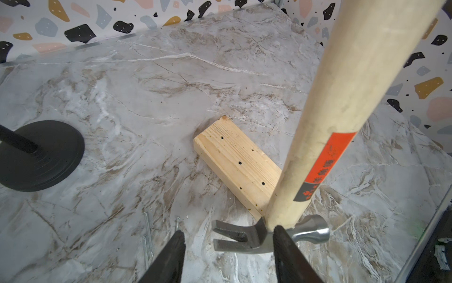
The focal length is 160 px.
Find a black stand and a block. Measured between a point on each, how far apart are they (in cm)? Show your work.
Black stand: pixel (41, 150), depth ≈ 24.8 cm
Block: pixel (245, 169), depth ≈ 25.8 cm
Difference in the image plane ≈ 32.1 cm
Depth difference = 25.8 − 24.8 = 1.0 cm
Distance = √(difference in the image plane² + depth difference²) = √(32.1² + 1.0²) = 32.1 cm
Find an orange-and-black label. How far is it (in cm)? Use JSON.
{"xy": [338, 143], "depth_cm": 9.1}
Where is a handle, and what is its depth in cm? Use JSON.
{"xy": [380, 28], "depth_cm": 6.1}
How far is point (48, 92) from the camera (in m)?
0.31
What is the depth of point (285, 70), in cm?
43.3
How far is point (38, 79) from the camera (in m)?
0.32
